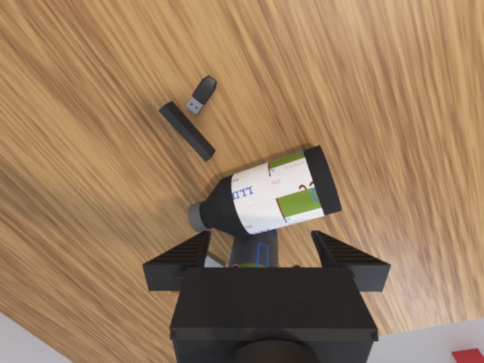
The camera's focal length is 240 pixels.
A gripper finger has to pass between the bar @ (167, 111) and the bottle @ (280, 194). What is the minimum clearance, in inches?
0.9
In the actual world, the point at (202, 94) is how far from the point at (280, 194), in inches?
4.4
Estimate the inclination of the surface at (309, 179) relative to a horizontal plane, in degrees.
36
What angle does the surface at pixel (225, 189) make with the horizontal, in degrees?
65
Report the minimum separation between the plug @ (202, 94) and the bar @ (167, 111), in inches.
0.3
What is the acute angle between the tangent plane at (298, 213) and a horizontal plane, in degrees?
14
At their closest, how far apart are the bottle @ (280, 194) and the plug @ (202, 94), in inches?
2.5
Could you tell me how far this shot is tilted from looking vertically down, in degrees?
29
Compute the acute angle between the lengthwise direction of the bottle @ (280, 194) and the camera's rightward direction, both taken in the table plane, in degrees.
23
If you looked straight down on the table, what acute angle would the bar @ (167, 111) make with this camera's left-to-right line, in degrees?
51
